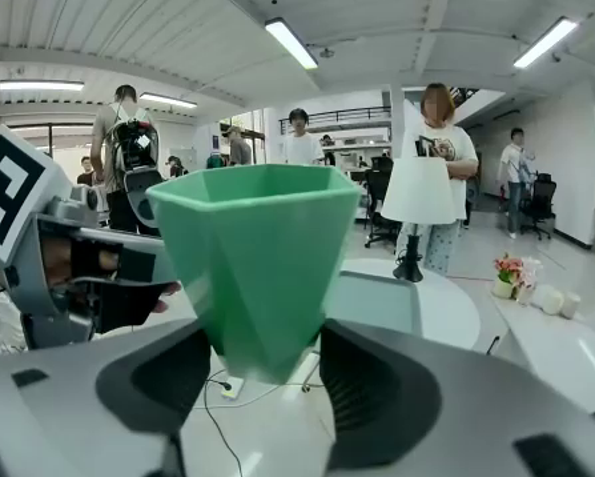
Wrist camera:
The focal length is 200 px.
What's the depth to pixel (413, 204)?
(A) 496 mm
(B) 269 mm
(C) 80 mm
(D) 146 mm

A

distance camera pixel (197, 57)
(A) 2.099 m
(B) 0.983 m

A

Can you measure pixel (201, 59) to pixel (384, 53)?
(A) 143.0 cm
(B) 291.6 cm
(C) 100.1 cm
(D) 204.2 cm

B

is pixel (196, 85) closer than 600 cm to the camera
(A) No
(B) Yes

B

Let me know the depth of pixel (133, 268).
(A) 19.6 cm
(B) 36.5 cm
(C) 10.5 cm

C

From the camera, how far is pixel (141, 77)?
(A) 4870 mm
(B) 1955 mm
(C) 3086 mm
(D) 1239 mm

B

